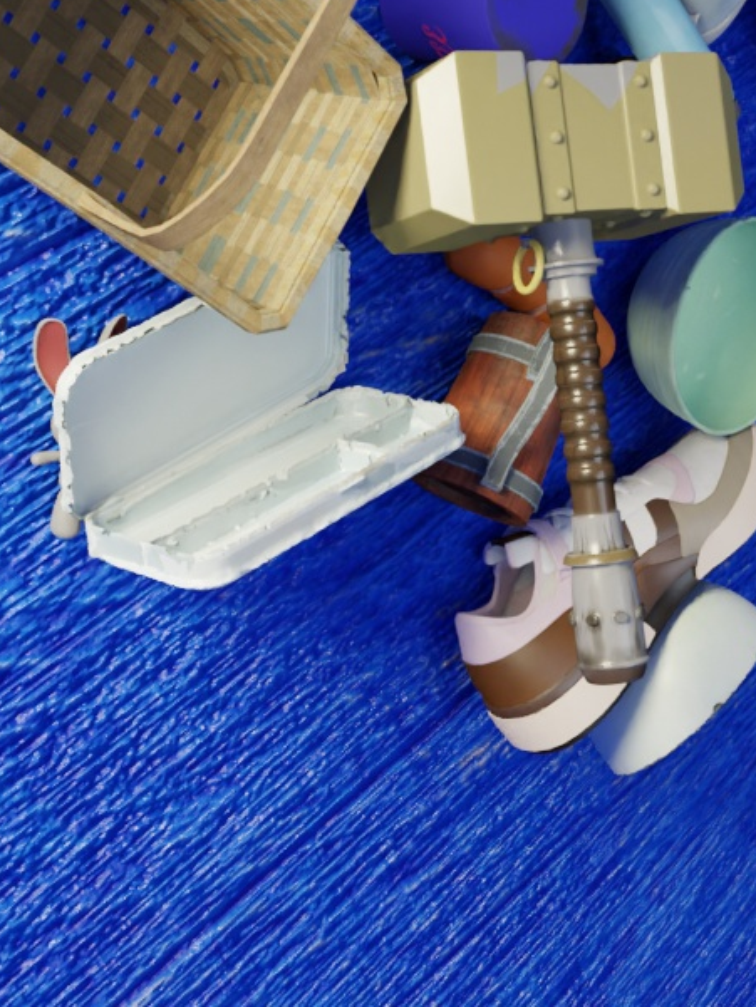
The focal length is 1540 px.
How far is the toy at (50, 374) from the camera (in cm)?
74.8
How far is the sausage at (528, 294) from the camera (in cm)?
95.6
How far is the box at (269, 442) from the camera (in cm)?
76.5
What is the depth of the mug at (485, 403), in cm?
91.5
